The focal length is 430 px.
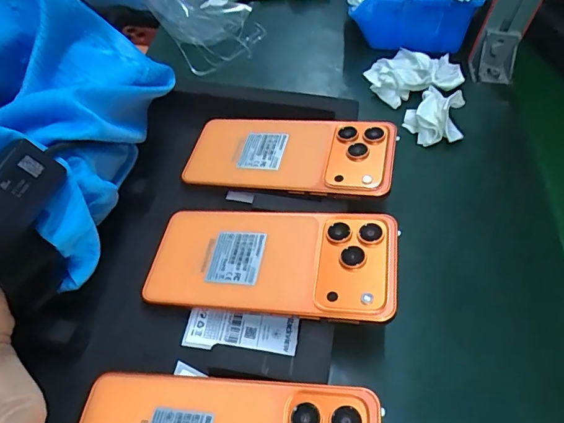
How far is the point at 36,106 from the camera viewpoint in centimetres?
25.7

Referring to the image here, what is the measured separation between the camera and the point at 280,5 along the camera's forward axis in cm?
52.0

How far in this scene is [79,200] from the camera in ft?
0.84

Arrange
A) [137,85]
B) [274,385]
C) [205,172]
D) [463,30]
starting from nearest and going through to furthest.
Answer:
[274,385] → [137,85] → [205,172] → [463,30]

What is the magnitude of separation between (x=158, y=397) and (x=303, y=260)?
0.12m

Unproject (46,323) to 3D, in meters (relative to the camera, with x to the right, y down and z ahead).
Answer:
(-0.142, 0.068, 0.261)

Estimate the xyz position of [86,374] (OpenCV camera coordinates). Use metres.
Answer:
(-0.119, 0.099, 0.263)

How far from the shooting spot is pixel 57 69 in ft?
0.86

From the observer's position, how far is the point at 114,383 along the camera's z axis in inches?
9.82

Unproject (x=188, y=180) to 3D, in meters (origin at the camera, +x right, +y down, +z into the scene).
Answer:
(-0.075, -0.024, 0.343)

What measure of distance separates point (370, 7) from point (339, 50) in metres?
0.06

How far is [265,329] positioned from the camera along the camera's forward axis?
0.28 m

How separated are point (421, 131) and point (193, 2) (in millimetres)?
301

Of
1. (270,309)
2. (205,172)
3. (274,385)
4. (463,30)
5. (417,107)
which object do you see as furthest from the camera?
(463,30)

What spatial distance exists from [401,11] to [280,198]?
0.827 feet

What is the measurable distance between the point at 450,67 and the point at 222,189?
26.3 cm

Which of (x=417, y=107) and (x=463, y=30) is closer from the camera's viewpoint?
(x=417, y=107)

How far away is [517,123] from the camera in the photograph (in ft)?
1.35

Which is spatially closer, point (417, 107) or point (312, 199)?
point (312, 199)

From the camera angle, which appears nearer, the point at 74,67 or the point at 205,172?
the point at 74,67

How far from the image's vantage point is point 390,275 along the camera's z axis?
0.853ft

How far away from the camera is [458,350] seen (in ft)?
0.96

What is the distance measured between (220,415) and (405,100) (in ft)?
1.08
